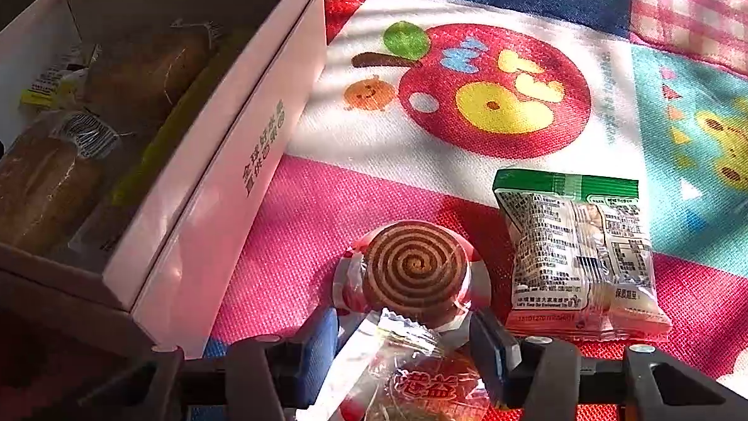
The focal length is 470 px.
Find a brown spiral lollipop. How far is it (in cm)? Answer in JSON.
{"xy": [416, 266], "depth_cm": 17.3}
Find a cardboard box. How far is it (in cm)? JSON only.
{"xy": [158, 292], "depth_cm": 12.3}
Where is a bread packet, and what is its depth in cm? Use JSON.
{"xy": [584, 280], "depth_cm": 16.3}
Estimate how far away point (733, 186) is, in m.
0.226
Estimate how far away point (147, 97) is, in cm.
19.4
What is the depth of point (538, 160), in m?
0.230
